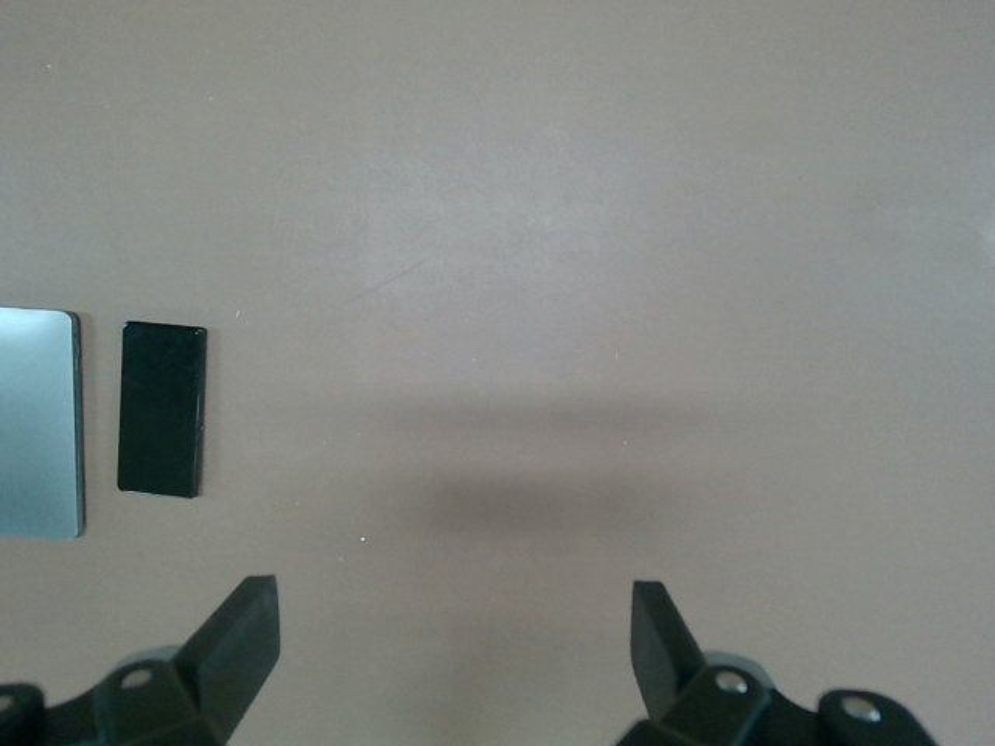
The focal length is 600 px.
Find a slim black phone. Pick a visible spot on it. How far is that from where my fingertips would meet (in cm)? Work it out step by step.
Where the fingertips would meet: at (461, 594), depth: about 16.4 cm
Slim black phone: at (162, 407), depth: about 53.9 cm
Ahead = object depth - fingertip depth = 53.9 - 16.4 = 37.5 cm
Right of the fingertips: about -29.5 cm
Down from the fingertips: about -3.0 cm
Straight-line distance = sqrt(ahead^2 + right^2 + down^2) = sqrt(37.5^2 + (-29.5)^2 + (-3.0)^2) = 47.8 cm
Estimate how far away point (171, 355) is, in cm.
53.3
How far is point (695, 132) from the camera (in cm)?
51.4
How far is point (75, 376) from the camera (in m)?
0.537
